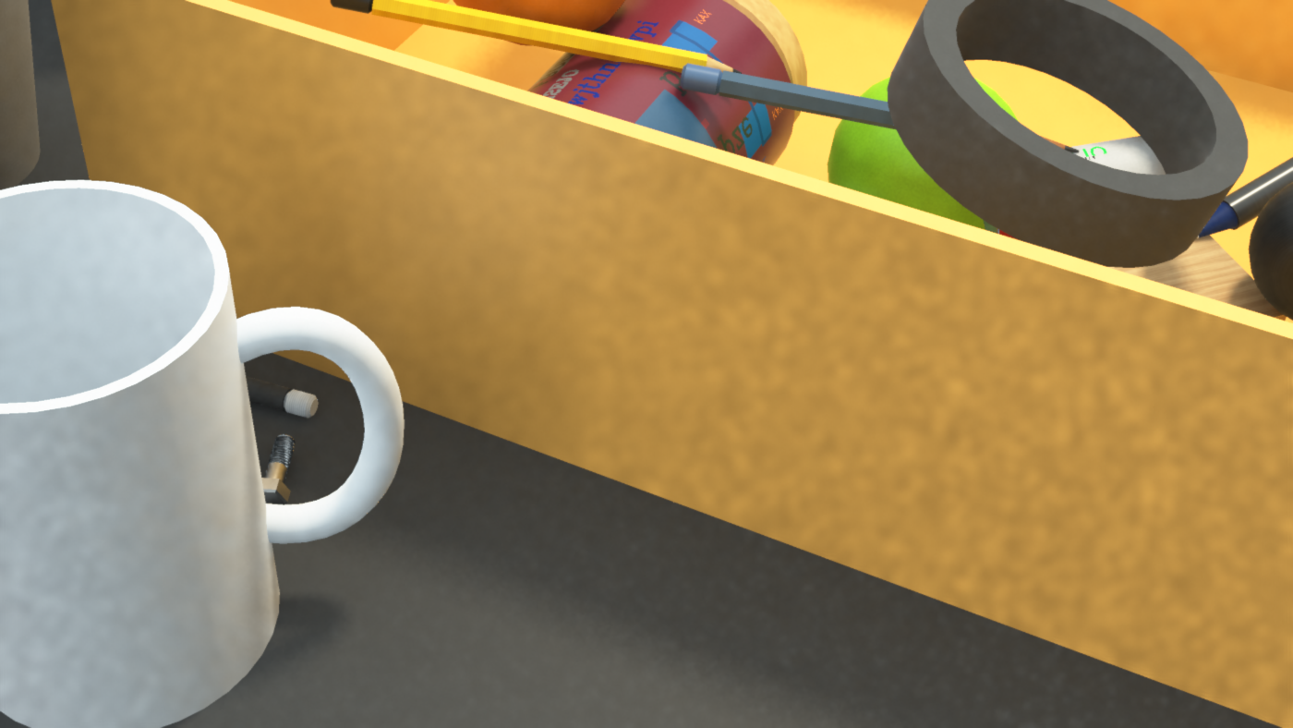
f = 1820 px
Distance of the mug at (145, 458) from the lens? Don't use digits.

Forty centimetres.

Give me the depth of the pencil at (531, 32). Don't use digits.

Fifty-three centimetres.

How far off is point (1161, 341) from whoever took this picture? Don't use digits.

Forty-one centimetres.

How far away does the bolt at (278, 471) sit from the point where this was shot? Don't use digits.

Fifty-one centimetres.

